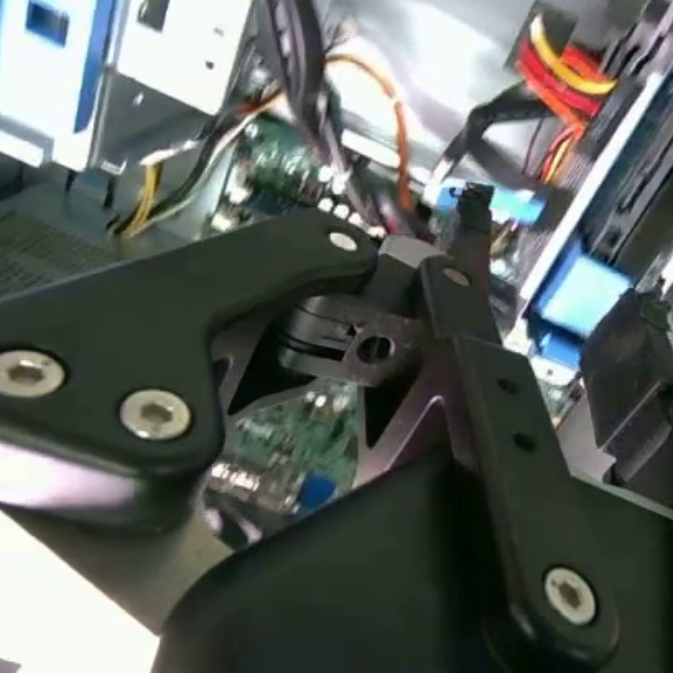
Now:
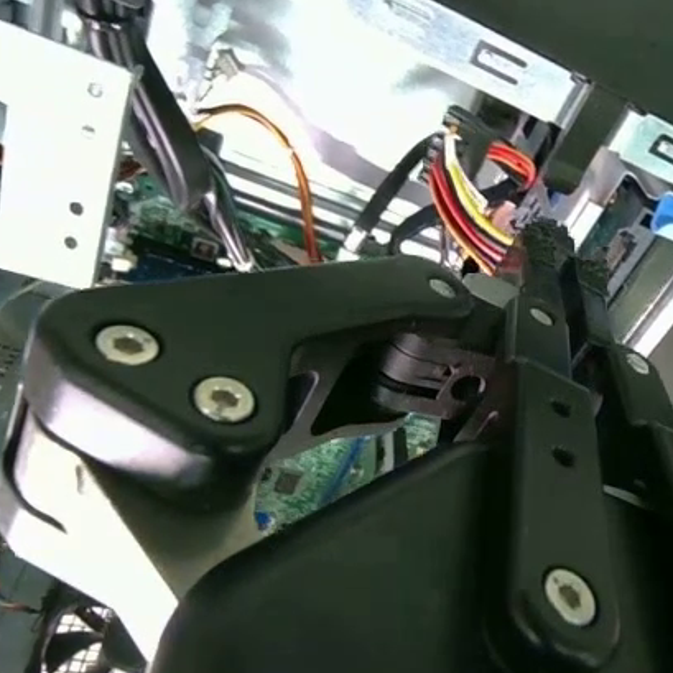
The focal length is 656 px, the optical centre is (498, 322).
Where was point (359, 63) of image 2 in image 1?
[460, 31]
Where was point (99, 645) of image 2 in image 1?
hidden
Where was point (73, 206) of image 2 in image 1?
[217, 30]
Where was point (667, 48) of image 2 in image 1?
out of view
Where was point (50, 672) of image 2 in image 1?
hidden
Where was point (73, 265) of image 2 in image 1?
[208, 88]
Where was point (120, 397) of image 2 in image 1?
on the gripper
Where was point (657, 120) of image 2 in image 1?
out of view
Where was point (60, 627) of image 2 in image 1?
hidden
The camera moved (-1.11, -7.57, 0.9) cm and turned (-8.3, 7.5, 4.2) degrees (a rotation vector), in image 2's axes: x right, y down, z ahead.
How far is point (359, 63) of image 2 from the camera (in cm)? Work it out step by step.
Match in image 1: (460, 31)
Lens distortion: small
With the camera's turn undone = (460, 31) rotated by (8.3, -7.5, -4.2) degrees = (339, -91)
Parallax in y = -91 − 63 = -154 px
Pixels from centre = -91 − 322 = -413 px
Depth = (focal length × move down − pixels from centre × move ahead) / parallax = (656 × (-7.57) − (-413) × 0.9) / (-154) = (-4965.92 − (-371.7)) / (-154) = -4594.22 / (-154) = 29.8 cm
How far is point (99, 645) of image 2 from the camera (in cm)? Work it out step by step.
Match in image 1: hidden, so can't triangulate
Depth ≈ 35.4 cm
